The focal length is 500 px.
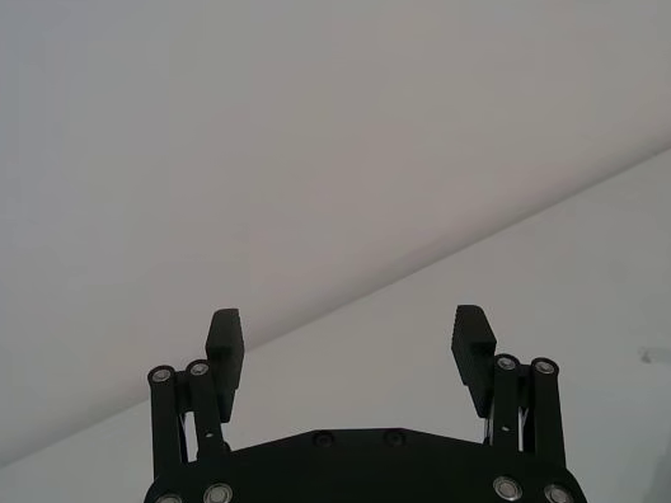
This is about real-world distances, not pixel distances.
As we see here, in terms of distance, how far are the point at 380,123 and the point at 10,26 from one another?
0.771 feet

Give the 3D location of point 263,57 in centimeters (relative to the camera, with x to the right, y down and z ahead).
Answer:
(-4.5, -12.1, 31.5)

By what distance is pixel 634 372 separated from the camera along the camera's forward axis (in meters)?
0.287

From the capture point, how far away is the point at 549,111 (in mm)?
453

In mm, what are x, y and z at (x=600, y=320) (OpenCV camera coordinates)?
(177, 46, 332)

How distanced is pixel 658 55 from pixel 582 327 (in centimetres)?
33.3

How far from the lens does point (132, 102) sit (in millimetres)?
294

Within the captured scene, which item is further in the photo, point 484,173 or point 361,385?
point 484,173

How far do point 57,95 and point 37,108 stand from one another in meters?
0.013

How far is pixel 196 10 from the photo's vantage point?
28.7cm

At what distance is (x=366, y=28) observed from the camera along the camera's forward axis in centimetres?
33.7

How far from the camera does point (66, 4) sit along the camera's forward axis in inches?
10.21

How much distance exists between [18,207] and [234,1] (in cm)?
17.5

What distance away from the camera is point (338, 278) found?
42.2 cm

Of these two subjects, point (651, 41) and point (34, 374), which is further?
point (651, 41)

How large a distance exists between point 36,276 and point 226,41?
0.621ft

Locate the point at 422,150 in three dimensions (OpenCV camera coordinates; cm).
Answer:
(7.0, -8.1, 40.4)

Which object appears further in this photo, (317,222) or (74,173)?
(317,222)

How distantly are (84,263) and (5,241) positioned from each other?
0.046m

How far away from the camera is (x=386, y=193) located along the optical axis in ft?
1.339

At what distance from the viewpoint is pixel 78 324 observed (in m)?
0.340
